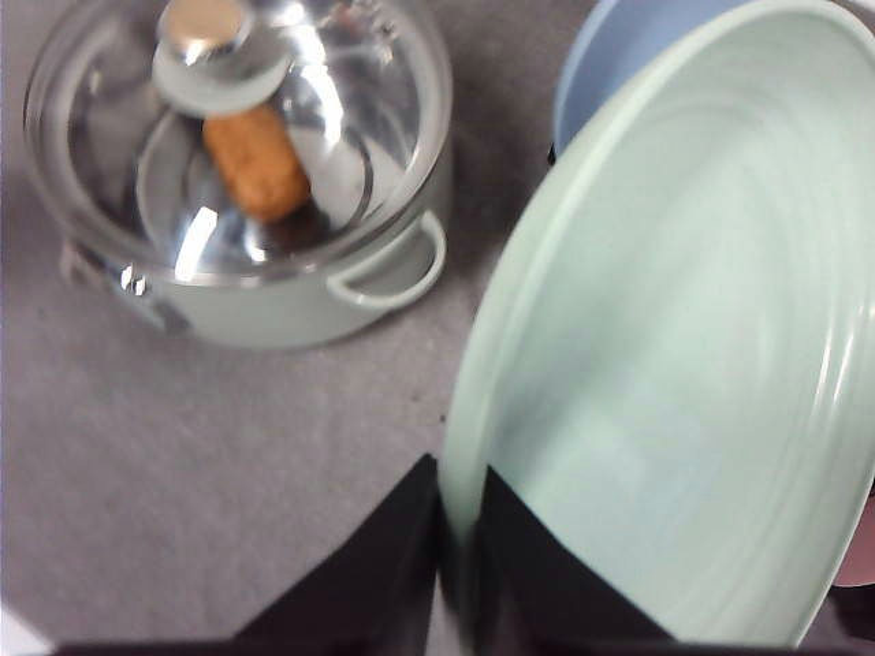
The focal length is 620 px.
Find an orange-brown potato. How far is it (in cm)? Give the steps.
Pixel: (253, 153)
Endpoints: (223, 178), (293, 148)
Apparent size = √((293 − 223)² + (178 − 148)²) = 76 px
Actual size ≈ 4.8 cm
Depth = focal length × actual size / apparent size = 620 × 4.8 / 76 = 39.2 cm
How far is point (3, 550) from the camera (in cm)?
39.6
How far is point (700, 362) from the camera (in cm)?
17.7
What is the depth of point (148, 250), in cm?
33.0
